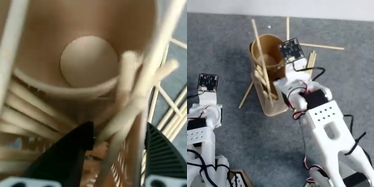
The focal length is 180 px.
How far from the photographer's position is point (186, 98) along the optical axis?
0.768 ft

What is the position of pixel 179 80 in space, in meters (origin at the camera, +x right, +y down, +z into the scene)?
(0.122, -0.019, 0.242)

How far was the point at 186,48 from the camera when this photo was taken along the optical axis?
0.255 m

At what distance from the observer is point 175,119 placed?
0.228 metres

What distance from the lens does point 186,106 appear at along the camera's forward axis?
0.759 feet

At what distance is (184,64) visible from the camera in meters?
0.248

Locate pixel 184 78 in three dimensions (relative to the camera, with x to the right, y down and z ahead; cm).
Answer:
(12.9, -2.1, 24.2)

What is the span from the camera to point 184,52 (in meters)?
0.253

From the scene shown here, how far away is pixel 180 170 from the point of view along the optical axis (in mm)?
78

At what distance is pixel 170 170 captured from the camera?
0.080 metres

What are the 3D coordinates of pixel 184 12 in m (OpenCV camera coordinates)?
(0.145, -0.130, 0.271)

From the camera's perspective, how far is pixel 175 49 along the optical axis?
25.5cm
